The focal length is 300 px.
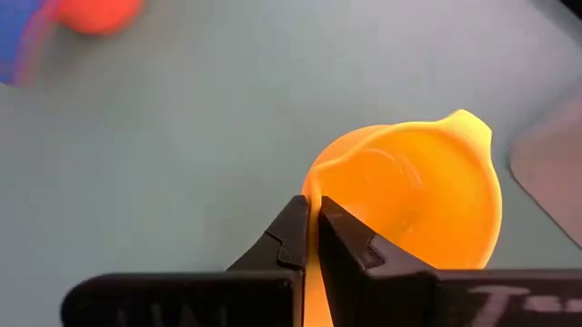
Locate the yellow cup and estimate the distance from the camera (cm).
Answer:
[414, 200], 13.5 cm

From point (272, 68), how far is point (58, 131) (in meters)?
0.19

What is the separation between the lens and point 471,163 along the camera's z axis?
0.398ft

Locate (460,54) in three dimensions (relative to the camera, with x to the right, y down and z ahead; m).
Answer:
(0.140, -0.090, 0.242)

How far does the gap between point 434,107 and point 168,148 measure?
8.49 inches

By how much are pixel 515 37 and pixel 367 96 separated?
132 millimetres

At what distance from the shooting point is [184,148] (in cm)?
24.1

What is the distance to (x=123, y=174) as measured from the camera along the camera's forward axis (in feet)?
0.79

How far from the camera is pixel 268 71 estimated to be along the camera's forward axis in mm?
248

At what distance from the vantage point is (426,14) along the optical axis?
24.9 cm

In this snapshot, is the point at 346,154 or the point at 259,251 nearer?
the point at 259,251

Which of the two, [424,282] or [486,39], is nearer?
[424,282]

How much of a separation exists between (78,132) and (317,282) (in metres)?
0.25

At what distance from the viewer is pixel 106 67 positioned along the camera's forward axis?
10.08 inches

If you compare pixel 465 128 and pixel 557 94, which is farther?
pixel 557 94

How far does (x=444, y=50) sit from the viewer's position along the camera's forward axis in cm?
24.3

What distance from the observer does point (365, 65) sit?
0.24 m

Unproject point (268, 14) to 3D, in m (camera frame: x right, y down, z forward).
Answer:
(-0.018, -0.130, 0.257)
